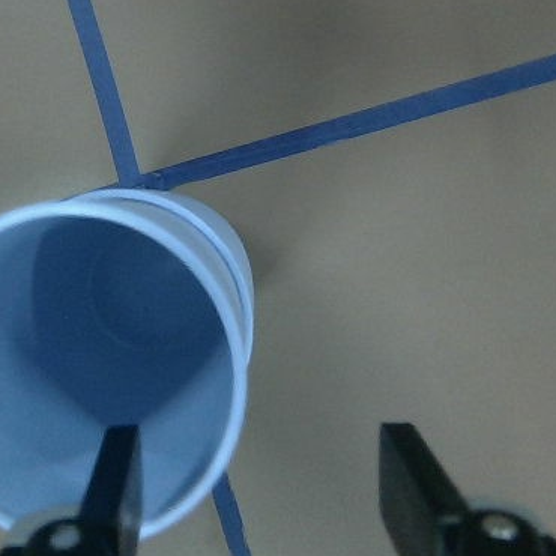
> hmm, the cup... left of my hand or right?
Left
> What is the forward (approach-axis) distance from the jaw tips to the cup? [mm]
138 mm
